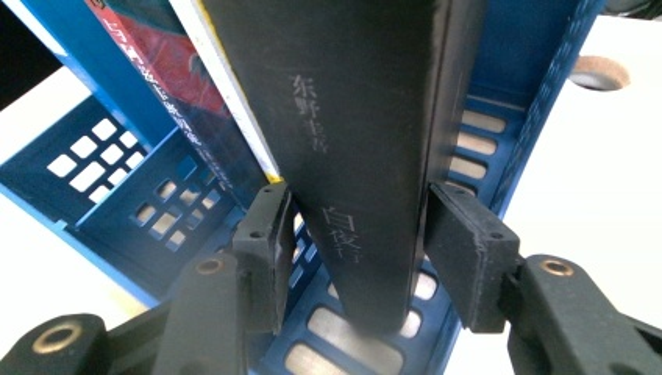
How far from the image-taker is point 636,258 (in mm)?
198

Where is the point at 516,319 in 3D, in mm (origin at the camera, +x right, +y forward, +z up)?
(38, 68, -27)

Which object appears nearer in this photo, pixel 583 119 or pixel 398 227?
pixel 398 227

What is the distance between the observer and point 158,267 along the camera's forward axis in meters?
0.21

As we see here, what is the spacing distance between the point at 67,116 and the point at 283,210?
20.6cm

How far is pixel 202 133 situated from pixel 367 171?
5.19 inches

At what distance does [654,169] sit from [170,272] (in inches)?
13.03

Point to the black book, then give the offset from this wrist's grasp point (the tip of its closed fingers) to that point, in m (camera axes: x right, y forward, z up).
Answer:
(355,157), offset (-0.004, -0.047, 0.012)

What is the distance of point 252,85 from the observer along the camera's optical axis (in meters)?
0.06

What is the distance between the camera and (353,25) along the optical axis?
44mm

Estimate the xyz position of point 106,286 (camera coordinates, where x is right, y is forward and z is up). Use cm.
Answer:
(-15.8, 23.9, -7.1)

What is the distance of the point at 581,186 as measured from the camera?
228 millimetres

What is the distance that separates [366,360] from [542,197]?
0.514 ft

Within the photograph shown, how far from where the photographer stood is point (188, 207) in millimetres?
215

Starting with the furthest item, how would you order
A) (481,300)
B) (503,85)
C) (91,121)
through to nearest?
(503,85), (91,121), (481,300)

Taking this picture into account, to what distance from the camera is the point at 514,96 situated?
0.27 meters

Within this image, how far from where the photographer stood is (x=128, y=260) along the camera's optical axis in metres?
0.19

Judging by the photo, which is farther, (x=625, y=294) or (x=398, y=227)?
(x=625, y=294)
